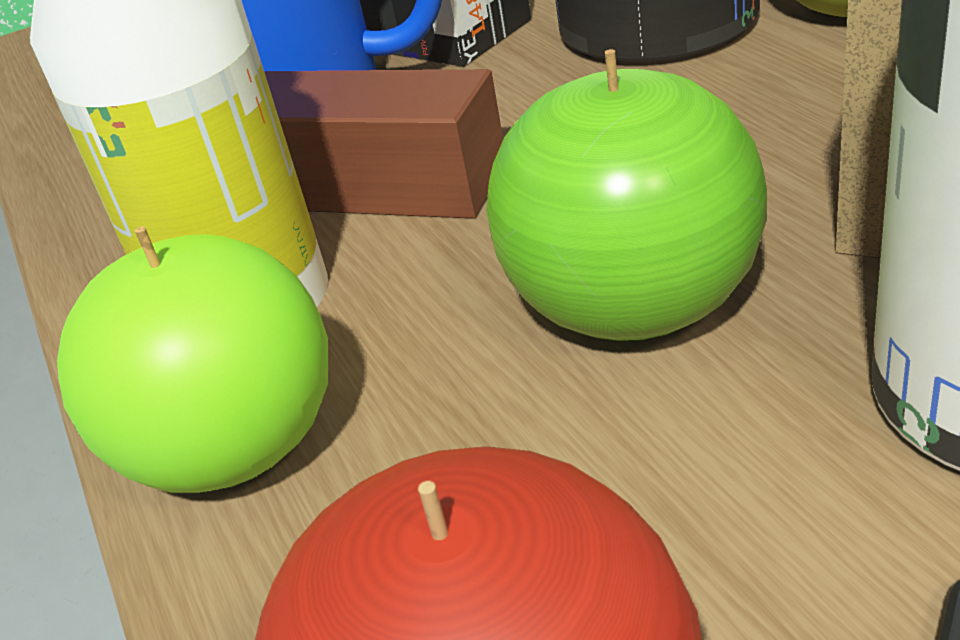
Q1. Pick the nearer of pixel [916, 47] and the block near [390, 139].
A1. Pixel [916, 47]

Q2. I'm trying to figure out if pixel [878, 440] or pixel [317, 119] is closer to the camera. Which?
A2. Pixel [878, 440]

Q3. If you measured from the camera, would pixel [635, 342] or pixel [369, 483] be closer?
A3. Pixel [369, 483]

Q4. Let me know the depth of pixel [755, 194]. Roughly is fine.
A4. About 26 cm

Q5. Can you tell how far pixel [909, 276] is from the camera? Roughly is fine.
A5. About 22 cm

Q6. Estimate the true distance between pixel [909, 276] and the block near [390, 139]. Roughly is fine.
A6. About 18 cm

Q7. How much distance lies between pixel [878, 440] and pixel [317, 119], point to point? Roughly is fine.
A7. About 20 cm

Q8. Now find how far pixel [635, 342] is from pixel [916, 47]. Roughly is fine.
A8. About 12 cm

